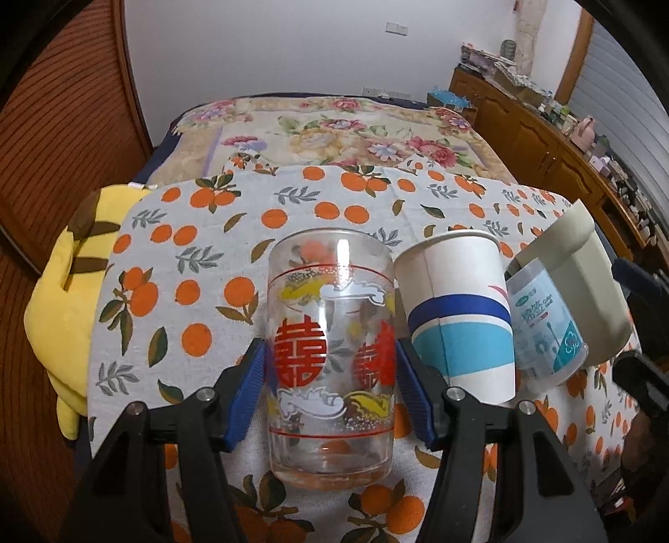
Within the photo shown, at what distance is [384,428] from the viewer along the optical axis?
0.086 m

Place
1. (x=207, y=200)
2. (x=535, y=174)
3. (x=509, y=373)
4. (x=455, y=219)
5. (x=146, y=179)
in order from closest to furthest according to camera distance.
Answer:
(x=509, y=373)
(x=207, y=200)
(x=455, y=219)
(x=146, y=179)
(x=535, y=174)

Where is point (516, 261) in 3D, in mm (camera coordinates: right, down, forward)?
(166, -15, 189)

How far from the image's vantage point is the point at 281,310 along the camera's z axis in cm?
9.9

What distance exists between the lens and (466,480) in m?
0.041

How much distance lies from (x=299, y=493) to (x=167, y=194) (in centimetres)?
25.9

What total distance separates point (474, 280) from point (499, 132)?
186.5 cm

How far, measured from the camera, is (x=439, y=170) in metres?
0.538

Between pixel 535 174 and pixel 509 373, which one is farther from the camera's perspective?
pixel 535 174

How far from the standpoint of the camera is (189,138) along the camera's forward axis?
68.6cm

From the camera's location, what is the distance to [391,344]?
0.101 metres

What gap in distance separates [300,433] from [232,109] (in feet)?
3.680

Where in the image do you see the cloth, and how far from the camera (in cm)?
[176, 251], 16.8 cm

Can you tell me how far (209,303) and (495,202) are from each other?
31.0 cm

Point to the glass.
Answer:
(330, 355)

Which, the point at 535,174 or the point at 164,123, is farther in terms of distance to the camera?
the point at 164,123

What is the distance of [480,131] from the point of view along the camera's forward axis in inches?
56.59

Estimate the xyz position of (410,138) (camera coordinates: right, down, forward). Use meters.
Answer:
(0.303, -0.541, 0.864)

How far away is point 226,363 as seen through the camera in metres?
0.134
